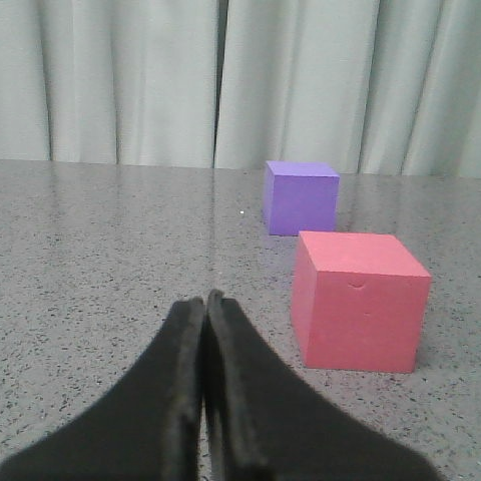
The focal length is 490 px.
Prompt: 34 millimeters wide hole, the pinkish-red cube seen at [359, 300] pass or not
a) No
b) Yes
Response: a)

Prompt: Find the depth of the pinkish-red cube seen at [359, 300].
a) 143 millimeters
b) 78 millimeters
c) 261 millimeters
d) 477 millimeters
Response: c)

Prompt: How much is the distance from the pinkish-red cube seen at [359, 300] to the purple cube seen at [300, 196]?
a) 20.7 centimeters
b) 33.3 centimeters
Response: a)

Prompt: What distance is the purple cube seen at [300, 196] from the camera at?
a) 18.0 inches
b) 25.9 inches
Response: a)

